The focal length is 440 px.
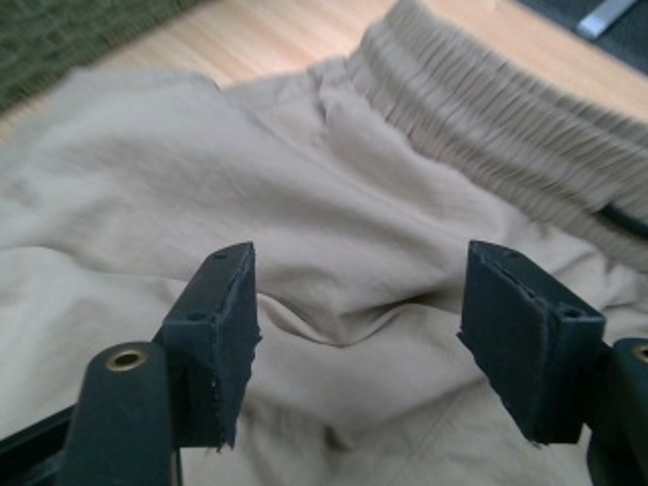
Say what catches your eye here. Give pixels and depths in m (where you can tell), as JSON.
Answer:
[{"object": "shorts", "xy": [98, 203], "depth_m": 0.184}, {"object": "waistband", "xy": [521, 130]}]

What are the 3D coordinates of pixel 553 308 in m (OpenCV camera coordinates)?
(0.039, 0.011, 0.074)

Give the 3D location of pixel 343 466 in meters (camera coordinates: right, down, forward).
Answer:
(0.007, 0.081, 0.158)

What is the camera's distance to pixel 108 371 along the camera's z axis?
0.065 m

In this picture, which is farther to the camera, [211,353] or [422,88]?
[422,88]

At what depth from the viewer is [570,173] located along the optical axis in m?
0.205

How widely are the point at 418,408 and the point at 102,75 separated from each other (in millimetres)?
222

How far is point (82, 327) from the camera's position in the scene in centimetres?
16.4

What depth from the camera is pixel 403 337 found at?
176mm

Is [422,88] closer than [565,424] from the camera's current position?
No

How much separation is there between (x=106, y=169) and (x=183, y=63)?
3.58 inches

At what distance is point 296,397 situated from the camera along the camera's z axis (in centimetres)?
16.1

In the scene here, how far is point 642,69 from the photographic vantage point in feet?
4.287

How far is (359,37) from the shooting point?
26.4 cm

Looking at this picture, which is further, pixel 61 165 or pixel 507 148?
pixel 507 148

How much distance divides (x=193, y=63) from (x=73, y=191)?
0.339 feet

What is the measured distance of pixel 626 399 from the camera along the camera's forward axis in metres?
0.062

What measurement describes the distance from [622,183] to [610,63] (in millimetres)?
124
